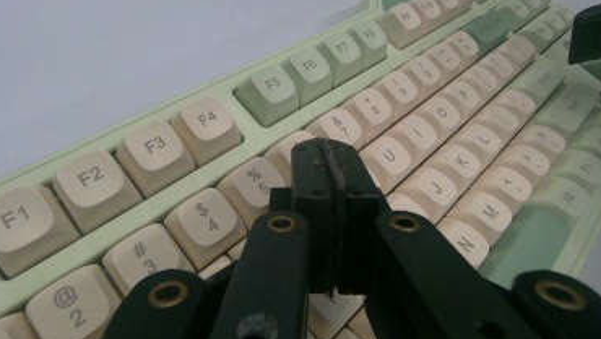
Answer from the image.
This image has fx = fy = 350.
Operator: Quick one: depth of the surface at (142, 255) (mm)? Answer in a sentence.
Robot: Looking through the camera, the surface at (142, 255) is about 87mm away.
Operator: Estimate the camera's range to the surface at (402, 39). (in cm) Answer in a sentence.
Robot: The depth of the surface at (402, 39) is 16.7cm.
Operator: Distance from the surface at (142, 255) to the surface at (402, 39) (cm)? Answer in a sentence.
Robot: The Euclidean distance from the surface at (402, 39) to the surface at (142, 255) measures 14.5cm.
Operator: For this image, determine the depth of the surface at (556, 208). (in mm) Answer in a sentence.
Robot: Looking through the camera, the surface at (556, 208) is about 138mm away.
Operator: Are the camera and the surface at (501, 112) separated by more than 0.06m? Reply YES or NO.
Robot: YES
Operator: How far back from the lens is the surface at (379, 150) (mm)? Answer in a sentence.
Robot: The distance from the camera to the surface at (379, 150) is 129mm.
